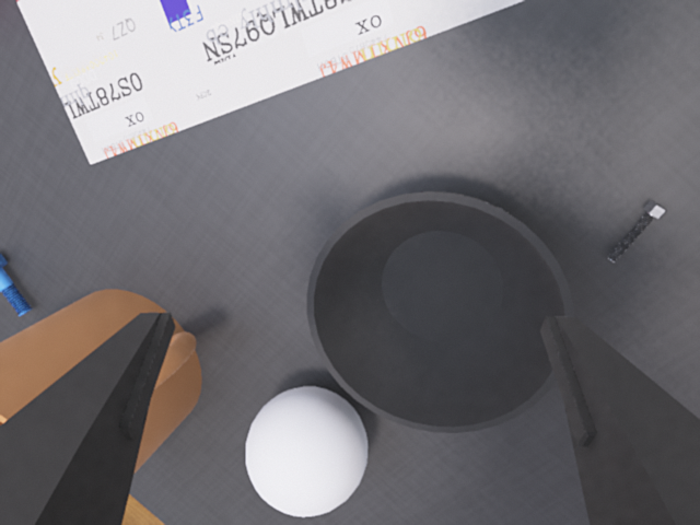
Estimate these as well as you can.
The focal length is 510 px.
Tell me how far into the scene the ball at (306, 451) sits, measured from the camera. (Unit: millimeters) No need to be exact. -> 213 mm
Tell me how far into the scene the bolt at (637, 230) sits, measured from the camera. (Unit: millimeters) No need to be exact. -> 191 mm
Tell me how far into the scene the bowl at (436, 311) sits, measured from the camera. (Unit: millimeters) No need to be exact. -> 225 mm
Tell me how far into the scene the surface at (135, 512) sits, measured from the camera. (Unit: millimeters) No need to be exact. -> 1546 mm
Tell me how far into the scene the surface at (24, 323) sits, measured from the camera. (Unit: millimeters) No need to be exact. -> 304 mm
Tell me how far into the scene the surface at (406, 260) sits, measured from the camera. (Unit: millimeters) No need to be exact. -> 220 mm
